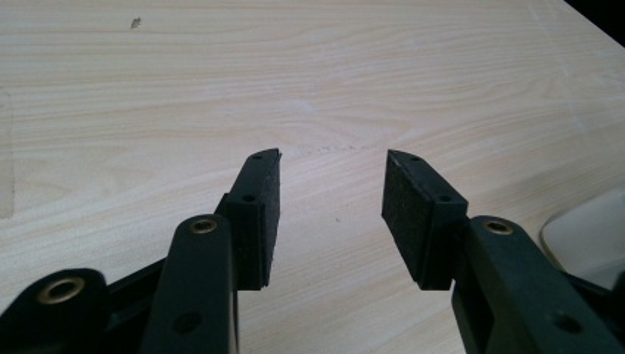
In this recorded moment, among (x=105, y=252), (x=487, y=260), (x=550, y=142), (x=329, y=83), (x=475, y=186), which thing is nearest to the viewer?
(x=487, y=260)

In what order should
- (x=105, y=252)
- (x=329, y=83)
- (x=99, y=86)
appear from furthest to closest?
(x=329, y=83) → (x=99, y=86) → (x=105, y=252)

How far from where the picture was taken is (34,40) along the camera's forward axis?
21.5cm

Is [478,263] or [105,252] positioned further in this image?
[105,252]

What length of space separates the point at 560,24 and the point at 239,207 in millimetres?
632

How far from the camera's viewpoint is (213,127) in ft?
0.70

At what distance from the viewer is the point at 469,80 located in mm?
333

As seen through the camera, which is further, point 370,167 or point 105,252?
point 370,167

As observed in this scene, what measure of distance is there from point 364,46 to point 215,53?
14.6cm

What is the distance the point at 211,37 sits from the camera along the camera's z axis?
0.866ft

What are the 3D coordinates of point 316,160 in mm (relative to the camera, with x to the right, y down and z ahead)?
(2, -12, 222)

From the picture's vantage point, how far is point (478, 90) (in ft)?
1.07

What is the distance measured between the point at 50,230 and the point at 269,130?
0.13m

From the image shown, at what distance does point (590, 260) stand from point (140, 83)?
319 mm

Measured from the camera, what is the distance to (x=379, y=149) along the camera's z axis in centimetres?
24.3

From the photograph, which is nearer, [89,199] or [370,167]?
[89,199]

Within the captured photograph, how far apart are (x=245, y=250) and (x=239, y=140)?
0.468 feet

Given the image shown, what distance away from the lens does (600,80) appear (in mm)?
421

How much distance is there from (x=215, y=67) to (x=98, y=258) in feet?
0.52

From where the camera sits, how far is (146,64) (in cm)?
23.0

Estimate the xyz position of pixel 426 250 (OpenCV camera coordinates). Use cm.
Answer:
(3.0, 1.9, 8.4)

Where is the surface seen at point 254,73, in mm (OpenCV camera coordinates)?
(-46, -83, 254)

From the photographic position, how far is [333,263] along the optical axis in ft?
0.60
